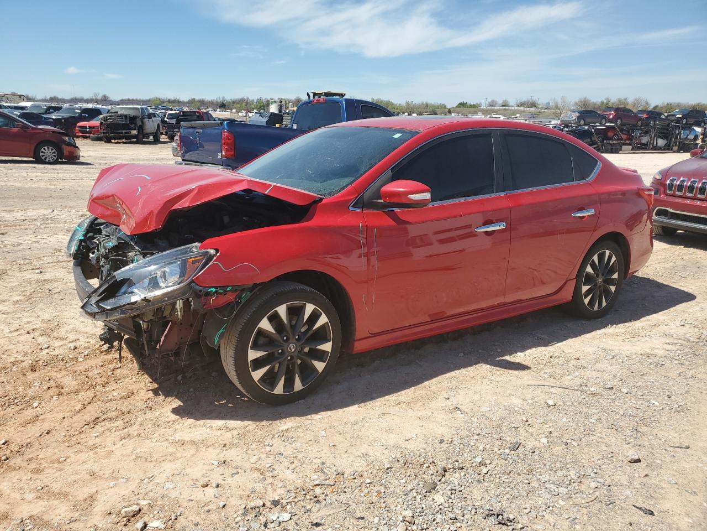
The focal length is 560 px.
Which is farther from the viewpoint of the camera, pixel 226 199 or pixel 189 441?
pixel 226 199

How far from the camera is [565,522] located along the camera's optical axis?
2.61 meters

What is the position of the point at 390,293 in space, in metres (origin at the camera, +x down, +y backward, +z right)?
(0.19, -3.83, 0.25)

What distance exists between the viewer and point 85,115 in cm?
3234

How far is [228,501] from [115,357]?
2020 millimetres

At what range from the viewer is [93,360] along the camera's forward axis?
165 inches

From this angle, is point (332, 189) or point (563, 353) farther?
point (563, 353)

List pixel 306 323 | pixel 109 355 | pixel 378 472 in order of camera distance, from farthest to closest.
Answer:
1. pixel 109 355
2. pixel 306 323
3. pixel 378 472

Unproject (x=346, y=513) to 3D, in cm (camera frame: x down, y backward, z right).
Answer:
(117, -263, -4)

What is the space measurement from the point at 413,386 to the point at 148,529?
2004mm

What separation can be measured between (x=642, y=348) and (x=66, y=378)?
178 inches

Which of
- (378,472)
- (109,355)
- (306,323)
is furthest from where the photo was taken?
(109,355)

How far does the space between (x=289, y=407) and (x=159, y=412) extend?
32.0 inches

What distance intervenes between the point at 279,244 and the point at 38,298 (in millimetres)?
3225

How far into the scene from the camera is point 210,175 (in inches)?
151

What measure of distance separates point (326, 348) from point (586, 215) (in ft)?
8.97

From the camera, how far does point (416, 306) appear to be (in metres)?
3.99

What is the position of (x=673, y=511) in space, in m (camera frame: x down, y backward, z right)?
(1.20, -2.72, 1.56)

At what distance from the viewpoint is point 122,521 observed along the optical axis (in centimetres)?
253

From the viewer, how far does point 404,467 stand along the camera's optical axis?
300 cm

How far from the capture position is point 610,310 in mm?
5484

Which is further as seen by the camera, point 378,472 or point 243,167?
point 243,167

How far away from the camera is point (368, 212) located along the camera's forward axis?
376cm
